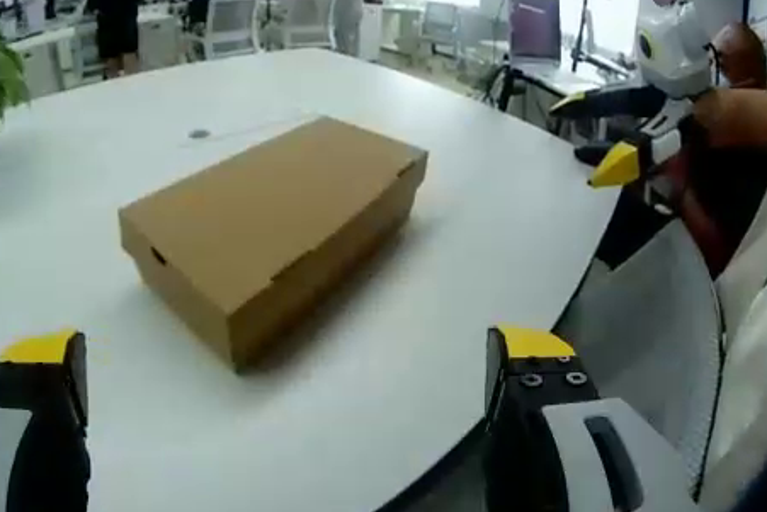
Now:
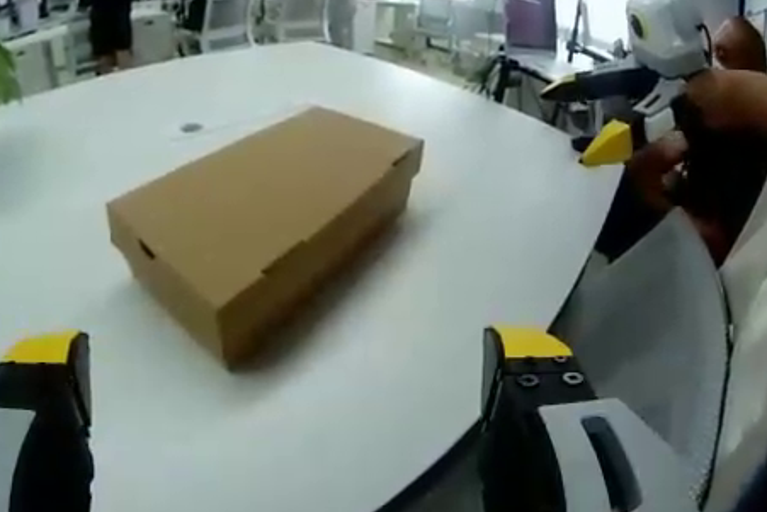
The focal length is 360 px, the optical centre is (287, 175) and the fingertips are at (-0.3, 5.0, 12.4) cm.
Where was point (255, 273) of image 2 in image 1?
[265, 280]
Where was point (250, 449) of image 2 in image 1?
[256, 450]
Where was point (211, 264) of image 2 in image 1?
[221, 270]
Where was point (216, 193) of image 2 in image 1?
[226, 202]
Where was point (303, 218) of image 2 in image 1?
[310, 226]
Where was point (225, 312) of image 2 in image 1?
[235, 317]
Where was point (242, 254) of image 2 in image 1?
[251, 260]
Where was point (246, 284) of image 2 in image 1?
[256, 291]
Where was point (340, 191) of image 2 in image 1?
[347, 201]
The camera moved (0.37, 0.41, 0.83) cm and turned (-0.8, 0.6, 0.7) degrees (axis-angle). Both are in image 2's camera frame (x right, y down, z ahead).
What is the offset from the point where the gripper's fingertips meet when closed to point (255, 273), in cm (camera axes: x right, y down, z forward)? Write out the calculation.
Same point in image 1: (265, 280)
Lens distortion: small
Corrected for the turn = (265, 280) rotated by (0.8, -0.6, -0.7) degrees = (263, 275)
Disparity in x = 263 - 255 = 8 px, too small to triangulate
Estimated depth ~ 22.3 cm
Right of the camera = (x - centre x) * depth / focal length = (255 - 287) * 22.3 / 360 = -2.0 cm
Down from the camera = (y - centre y) * depth / focal length = (273 - 175) * 22.3 / 360 = 6.1 cm
From the fingertips = (right, down, depth) - fingertips = (-2.0, 6.1, 22.3) - (-0.3, 5.0, 12.4) = (-1.7, 1.1, 9.9) cm
Between the fingers? no
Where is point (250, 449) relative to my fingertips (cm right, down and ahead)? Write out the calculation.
Same point in image 1: (256, 450)
Lens distortion: too large to triangulate
Estimated depth ~ 19.3 cm
Right of the camera ~ -2.5 cm
Down from the camera ~ 18.8 cm
From the fingertips = (right, down, depth) - fingertips = (-2.5, 18.8, 19.3) - (-0.3, 5.0, 12.4) = (-2.2, 13.8, 6.9) cm
Between the fingers? no
